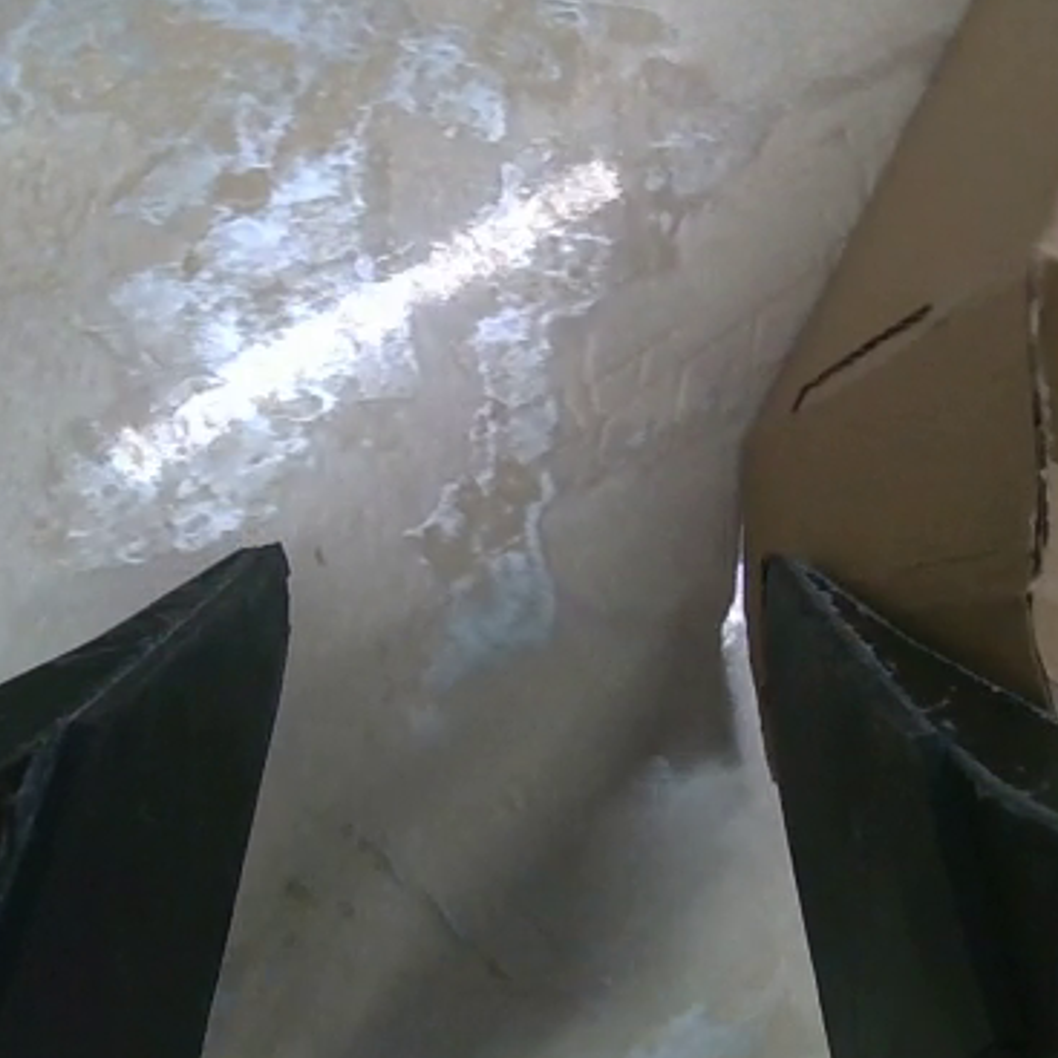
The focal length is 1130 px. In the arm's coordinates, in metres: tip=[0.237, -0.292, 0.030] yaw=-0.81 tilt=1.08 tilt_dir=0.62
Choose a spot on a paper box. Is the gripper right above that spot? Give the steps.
Paper box: pixel (1042, 341)
Spot straight below the gripper: (494, 588)
Gap right in the image ≈ 0.038 m
Gap up in the image ≈ 0.020 m
Image right, in the arm's axes = (cos(yaw), sin(yaw)) = (cos(-0.81), sin(-0.81)) = (0.689, -0.724)
Image up, in the arm's axes = (-sin(yaw), cos(yaw)) = (0.724, 0.689)
Move = gap right × image right + gap up × image up = 0.038 × (0.689, -0.724) + 0.020 × (0.724, 0.689) = (0.041, -0.014) m
Goal = tip + move = (0.237, -0.292) + (0.041, -0.014) = (0.278, -0.306) m
Distance to move = √(0.041² + (-0.014)²) = 0.043 m
Lined up (within 0.02 m)? 0.043 ≥ 0.02, so no
